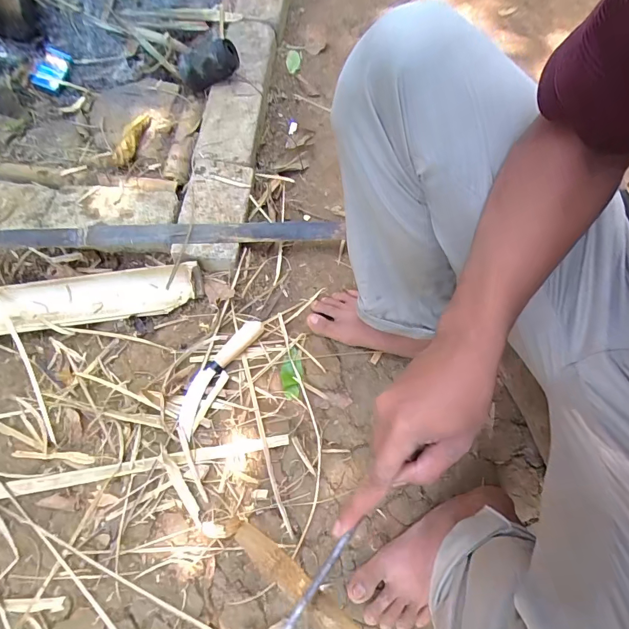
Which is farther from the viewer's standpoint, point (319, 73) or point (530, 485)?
point (319, 73)

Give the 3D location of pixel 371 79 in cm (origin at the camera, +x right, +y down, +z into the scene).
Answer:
(4.7, -19.2, 32.4)

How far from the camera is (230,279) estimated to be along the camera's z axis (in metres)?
0.68

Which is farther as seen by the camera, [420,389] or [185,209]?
[185,209]

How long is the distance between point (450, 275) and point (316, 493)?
13.96 inches

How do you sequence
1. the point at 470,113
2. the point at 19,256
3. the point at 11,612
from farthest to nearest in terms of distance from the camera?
the point at 19,256
the point at 11,612
the point at 470,113

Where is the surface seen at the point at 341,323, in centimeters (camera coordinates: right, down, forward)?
(4.4, 1.5, 64.2)

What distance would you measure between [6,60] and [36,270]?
713mm

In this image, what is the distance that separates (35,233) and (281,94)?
0.61m

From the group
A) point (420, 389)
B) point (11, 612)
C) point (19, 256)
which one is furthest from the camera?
point (19, 256)

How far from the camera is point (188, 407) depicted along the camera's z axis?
1.976 feet

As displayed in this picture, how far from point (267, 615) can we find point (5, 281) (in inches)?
26.17

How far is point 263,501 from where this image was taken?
21.96 inches

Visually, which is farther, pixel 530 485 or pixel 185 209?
pixel 185 209

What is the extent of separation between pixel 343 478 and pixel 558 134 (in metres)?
0.49

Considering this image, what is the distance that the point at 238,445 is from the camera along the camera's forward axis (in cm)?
57.9

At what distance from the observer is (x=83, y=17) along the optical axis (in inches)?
42.18

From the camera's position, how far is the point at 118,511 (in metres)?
0.55

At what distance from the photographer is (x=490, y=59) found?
0.32 m

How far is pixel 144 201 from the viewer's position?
0.69m

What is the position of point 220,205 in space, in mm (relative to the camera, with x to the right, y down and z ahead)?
(-166, -192, 701)

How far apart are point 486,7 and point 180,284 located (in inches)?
45.07

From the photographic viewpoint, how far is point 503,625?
0.879ft
